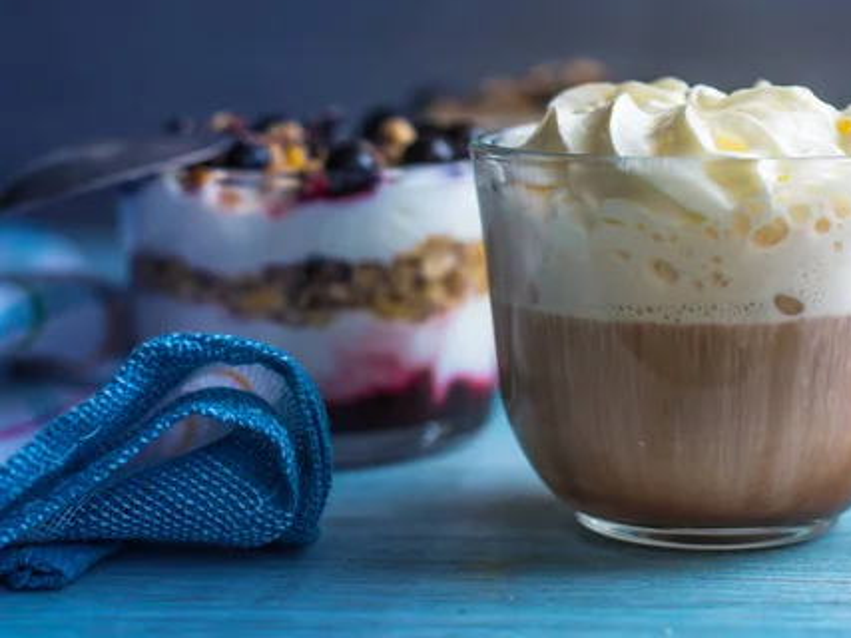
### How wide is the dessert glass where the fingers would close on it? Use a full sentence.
Side to side, the width of the dessert glass is about 0.094m.

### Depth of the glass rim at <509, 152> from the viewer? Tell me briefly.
The depth of the glass rim at <509, 152> is 0.457m.

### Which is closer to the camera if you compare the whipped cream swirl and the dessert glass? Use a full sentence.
In the depth comparison of the whipped cream swirl and the dessert glass, the closer one is the whipped cream swirl.

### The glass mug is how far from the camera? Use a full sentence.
From where the picture was taken, the glass mug is about 0.446m away.

